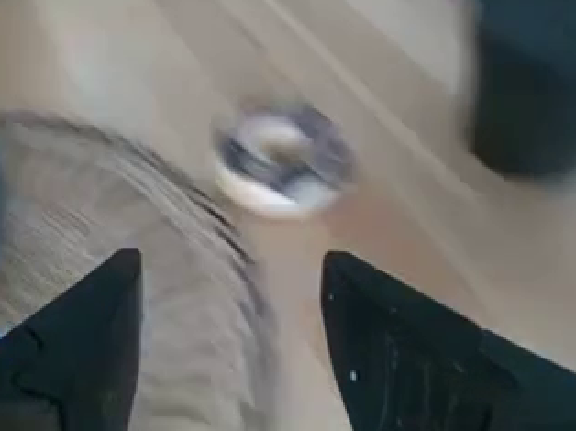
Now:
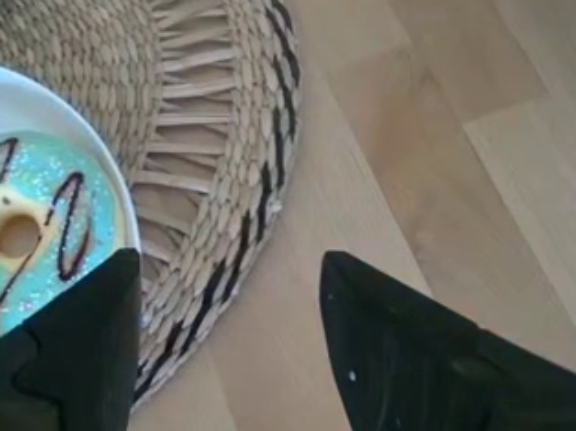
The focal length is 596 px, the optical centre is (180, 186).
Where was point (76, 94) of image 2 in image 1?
hidden
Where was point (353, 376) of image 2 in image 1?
on the gripper
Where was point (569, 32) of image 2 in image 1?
[497, 257]
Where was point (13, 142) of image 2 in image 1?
hidden
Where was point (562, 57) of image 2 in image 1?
[496, 281]
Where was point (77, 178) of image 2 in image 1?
out of view
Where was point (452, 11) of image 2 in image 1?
[394, 249]
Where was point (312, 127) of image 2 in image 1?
[289, 367]
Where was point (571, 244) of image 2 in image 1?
out of view
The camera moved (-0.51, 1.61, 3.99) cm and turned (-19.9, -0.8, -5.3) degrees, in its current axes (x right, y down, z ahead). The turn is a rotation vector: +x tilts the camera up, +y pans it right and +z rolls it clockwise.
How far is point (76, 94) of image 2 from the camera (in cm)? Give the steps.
Same point in image 1: hidden, so can't triangulate
Depth by eye ≈ 27.8 cm
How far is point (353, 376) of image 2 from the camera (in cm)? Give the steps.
Same point in image 1: it moves with the camera, so can't triangulate
Depth by eye ≈ 9.1 cm
